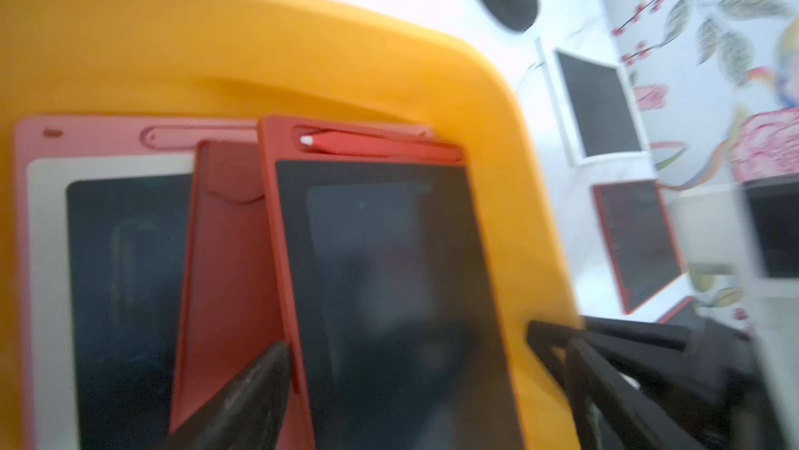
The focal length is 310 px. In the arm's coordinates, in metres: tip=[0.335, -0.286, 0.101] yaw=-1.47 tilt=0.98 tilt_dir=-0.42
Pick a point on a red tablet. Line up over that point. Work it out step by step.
Red tablet: at (403, 389)
Where the gripper would land: (376, 346)
Error right in the image ≈ 0.015 m
Error up in the image ≈ -0.017 m
Image right, in the arm's axes = (cos(yaw), sin(yaw)) = (cos(-1.47), sin(-1.47)) = (0.101, -0.995)
Image up, in the arm's axes = (-sin(yaw), cos(yaw)) = (0.995, 0.101)
Move = error right × image right + error up × image up = 0.015 × (0.101, -0.995) + (-0.017) × (0.995, 0.101) = (-0.015, -0.017) m
New position = tip + move = (0.335, -0.286) + (-0.015, -0.017) = (0.320, -0.303) m
Distance to move = √((-0.015)² + (-0.017)²) = 0.023 m
Lined up already (within 0.02 m)? 0.023 ≥ 0.02, so no
